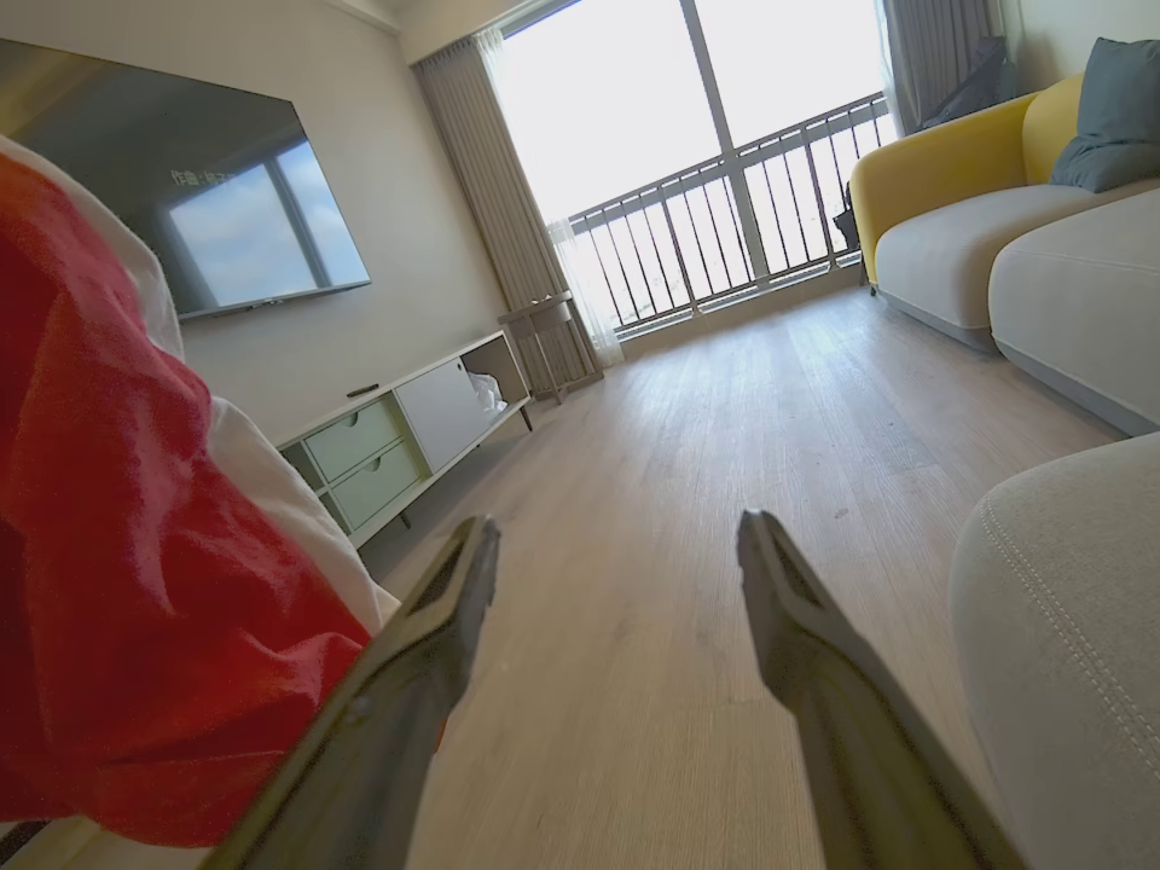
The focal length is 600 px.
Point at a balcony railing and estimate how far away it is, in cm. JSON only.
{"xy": [686, 243], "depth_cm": 339.9}
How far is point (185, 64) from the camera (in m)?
1.86
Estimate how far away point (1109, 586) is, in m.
0.33
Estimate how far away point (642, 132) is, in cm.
322.8
